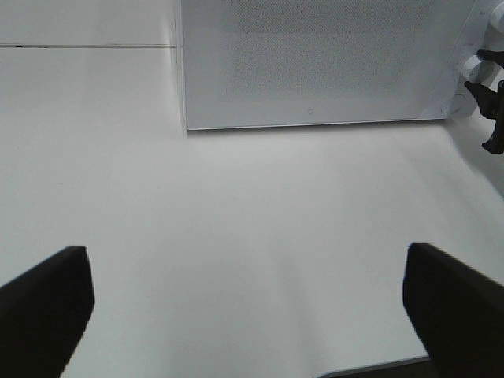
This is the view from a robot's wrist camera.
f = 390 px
Query: What lateral correction lines the TCP up with the white microwave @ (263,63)? (Unit: cm)
Result: right by 2.0 cm
Query: Identify whether the end effector should move up or down in the wrist image to point at the white microwave.
Result: up
Query: What forward advance puts the fingertips level with the white microwave? (Unit: cm)
Result: 36.1 cm
